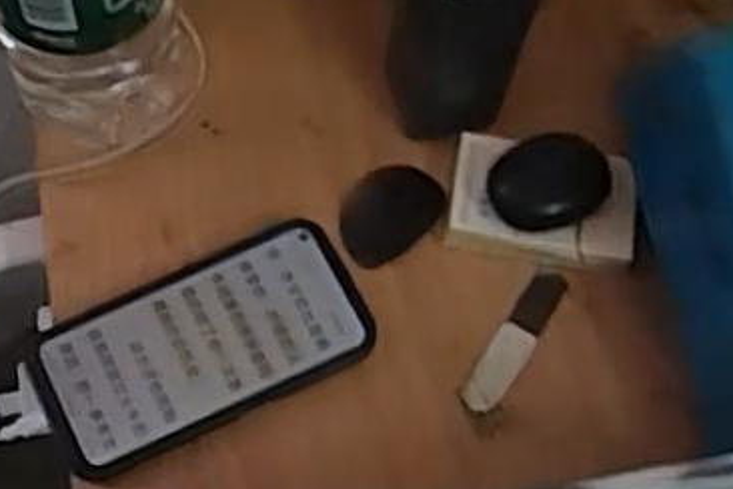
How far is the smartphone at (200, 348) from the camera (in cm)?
56.0
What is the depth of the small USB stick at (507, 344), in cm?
56.0
